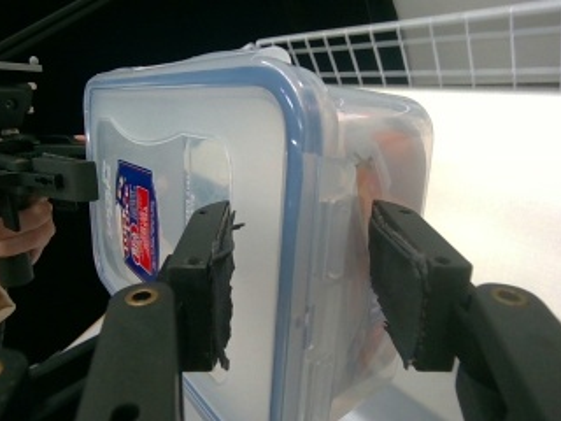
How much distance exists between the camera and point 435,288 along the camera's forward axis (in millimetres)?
72

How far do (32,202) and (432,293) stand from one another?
0.899 feet

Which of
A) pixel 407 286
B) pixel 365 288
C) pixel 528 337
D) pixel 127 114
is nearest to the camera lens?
pixel 528 337

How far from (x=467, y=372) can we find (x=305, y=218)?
0.043 metres

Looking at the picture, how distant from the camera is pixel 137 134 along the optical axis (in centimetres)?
19.5

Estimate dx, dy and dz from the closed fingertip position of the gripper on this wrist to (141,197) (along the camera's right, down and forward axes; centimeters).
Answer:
(-7.9, -1.3, 8.5)

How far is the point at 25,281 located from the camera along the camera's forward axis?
0.900 feet

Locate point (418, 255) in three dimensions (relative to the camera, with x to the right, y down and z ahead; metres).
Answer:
(0.027, 0.009, 0.076)

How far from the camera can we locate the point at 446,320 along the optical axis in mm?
74

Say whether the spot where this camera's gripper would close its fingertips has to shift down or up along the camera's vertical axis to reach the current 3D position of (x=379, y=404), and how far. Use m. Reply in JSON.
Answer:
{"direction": "down", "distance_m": 0.161}

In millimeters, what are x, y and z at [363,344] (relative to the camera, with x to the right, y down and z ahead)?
(25, 40, 114)

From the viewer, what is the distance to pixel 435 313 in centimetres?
7.4

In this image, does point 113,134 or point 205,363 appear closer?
point 205,363

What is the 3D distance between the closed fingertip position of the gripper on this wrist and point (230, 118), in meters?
0.040

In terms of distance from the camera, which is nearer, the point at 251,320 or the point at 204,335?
the point at 204,335

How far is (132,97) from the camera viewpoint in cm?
19.7

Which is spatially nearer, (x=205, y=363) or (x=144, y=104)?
(x=205, y=363)

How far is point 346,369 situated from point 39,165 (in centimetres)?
20.1

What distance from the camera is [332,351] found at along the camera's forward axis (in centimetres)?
10.1

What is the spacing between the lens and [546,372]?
5.3 cm

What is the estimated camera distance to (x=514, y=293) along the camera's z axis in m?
0.068

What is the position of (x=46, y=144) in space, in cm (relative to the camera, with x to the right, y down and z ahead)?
(-17.4, -4.9, 27.6)

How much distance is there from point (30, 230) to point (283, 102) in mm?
251

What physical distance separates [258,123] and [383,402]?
12.36 inches

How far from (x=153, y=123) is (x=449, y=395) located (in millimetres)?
304

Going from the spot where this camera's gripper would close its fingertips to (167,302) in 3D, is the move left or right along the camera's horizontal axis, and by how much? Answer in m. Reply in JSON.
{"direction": "left", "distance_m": 0.024}

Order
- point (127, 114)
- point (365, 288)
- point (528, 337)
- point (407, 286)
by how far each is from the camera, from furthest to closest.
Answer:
point (127, 114)
point (365, 288)
point (407, 286)
point (528, 337)
